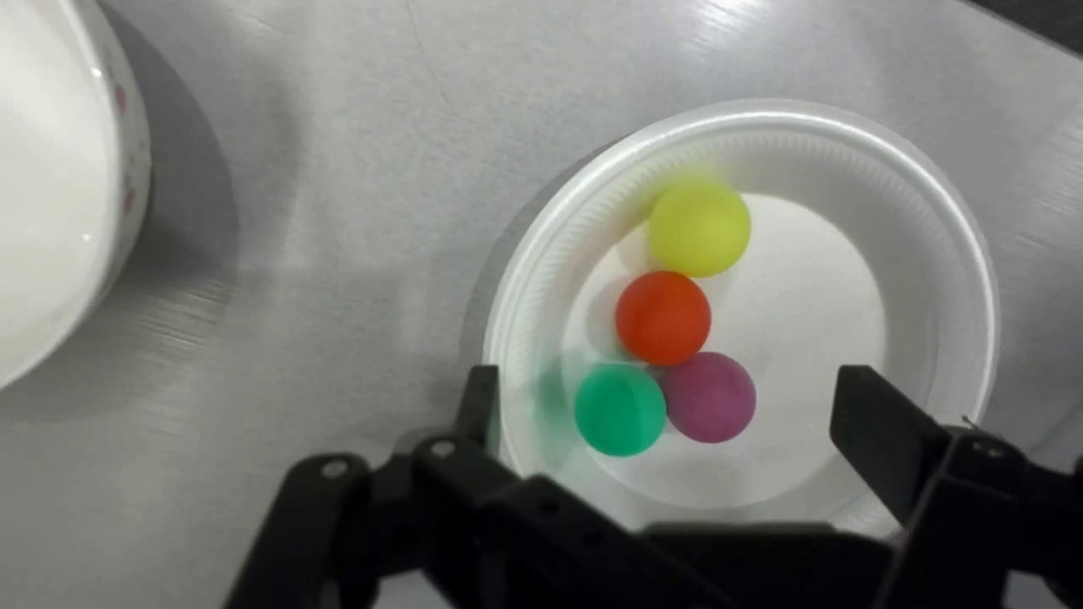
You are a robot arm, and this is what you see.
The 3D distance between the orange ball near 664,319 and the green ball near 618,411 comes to 4.3 cm.
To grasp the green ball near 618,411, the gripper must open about 3.9 cm.
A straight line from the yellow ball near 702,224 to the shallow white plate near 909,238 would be 9.7 cm long.
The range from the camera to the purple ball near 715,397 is 25.7 cm.
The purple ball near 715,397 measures 3.9 cm across.
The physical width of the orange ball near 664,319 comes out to 3.9 cm.
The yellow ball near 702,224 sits 24.2 cm from the camera.
